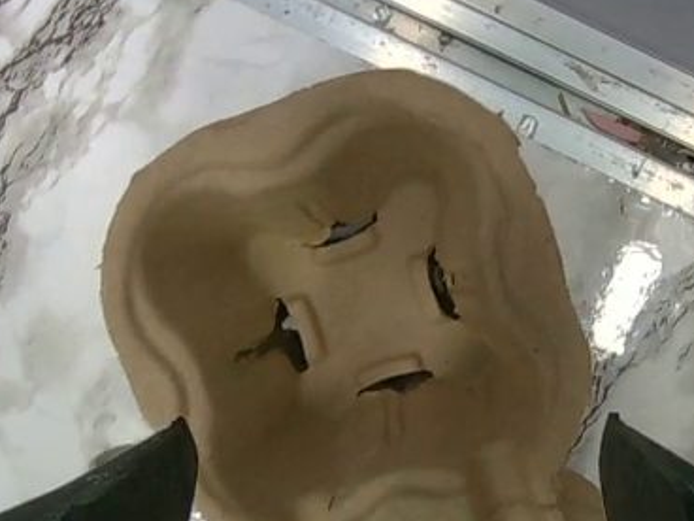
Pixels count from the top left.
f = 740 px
I'm aiming for the brown pulp cup carrier @ (334, 287): left or right from here?
Answer:
left
Would the brown pulp cup carrier @ (334, 287) remain out ahead of the end effector after it moves 100 millimeters forward?
Answer:
no
